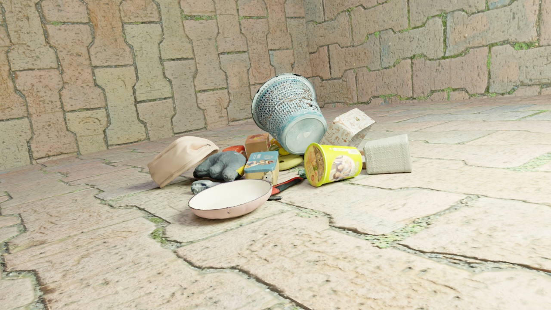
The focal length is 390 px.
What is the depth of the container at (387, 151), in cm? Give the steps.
Edges: (364, 154), (410, 154)
Actual size: about 12.3 cm
Apparent size = 410 - 364 = 46 px
Depth = focal length * actual size / apparent size = 390 * 12.3 / 46 = 104.3 cm
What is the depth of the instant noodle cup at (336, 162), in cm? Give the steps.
Edges: (304, 164), (362, 164)
Actual size: about 15.1 cm
Apparent size = 362 - 304 = 58 px
Depth = focal length * actual size / apparent size = 390 * 15.1 / 58 = 101.5 cm
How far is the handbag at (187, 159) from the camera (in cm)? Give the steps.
Edges: (151, 177), (208, 139)
Actual size: about 22.5 cm
Apparent size = sqrt((208 - 151)^2 + (177 - 139)^2) = 69 px
Depth = focal length * actual size / apparent size = 390 * 22.5 / 69 = 127.2 cm
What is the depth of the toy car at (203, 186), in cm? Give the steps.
Edges: (193, 193), (219, 182)
Actual size: about 8.1 cm
Apparent size = sqrt((219 - 193)^2 + (193 - 182)^2) = 28 px
Depth = focal length * actual size / apparent size = 390 * 8.1 / 28 = 112.8 cm
